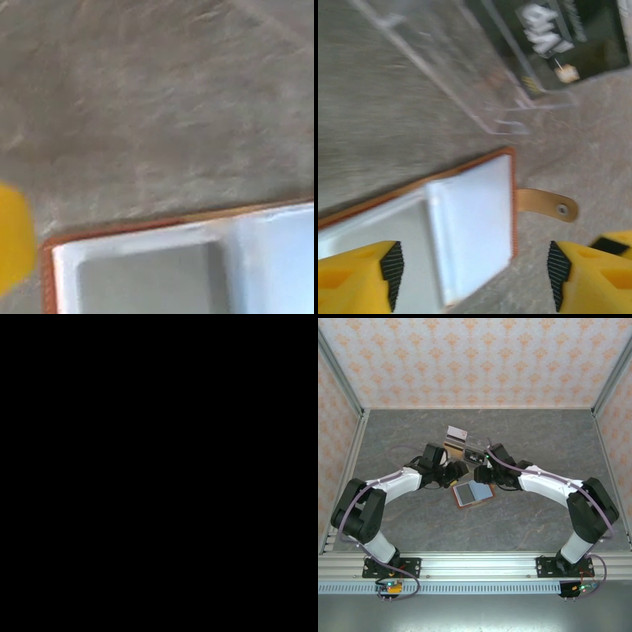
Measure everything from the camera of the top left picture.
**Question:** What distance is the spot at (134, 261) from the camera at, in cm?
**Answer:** 19.9 centimetres or so.

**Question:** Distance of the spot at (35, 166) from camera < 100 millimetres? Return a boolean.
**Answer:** false

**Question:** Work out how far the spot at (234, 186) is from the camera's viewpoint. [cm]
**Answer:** Around 19.3 centimetres.

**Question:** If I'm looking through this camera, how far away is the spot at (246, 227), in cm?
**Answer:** Maybe 18.0 centimetres.

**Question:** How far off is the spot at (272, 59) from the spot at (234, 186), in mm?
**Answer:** Just about 40 millimetres.

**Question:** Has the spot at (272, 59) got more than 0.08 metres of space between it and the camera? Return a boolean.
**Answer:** true

